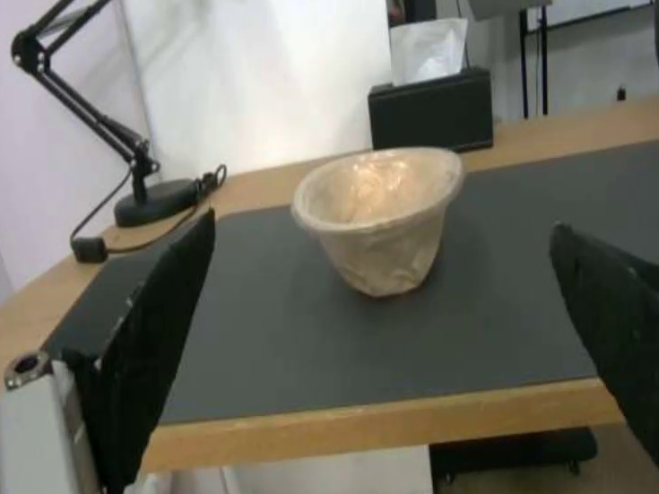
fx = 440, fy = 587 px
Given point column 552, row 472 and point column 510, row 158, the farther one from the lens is point column 552, row 472.
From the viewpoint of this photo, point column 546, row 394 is 25.9cm away.
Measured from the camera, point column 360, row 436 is 28.9cm away.
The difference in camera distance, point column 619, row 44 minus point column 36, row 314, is 212.4cm.
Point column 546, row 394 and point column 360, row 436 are 11.8cm apart.
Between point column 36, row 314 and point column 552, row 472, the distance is 125.0cm.
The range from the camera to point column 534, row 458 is 120.7cm.
